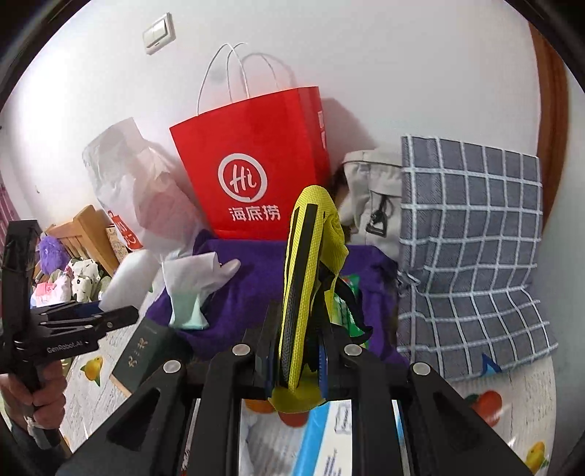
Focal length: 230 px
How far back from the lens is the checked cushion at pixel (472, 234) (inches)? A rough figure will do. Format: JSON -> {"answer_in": 9}
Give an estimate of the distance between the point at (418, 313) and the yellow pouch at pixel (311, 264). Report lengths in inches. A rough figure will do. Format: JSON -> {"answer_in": 9}
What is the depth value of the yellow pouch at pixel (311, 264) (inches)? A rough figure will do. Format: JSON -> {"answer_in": 3}
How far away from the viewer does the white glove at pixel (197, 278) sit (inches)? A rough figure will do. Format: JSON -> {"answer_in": 13}
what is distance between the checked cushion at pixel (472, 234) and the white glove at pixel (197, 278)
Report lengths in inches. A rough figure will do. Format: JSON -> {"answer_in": 16}
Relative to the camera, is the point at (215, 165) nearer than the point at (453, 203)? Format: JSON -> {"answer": false}
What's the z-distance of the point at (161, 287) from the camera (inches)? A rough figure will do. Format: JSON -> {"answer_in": 16}
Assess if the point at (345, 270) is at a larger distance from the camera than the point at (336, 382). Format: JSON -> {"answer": true}
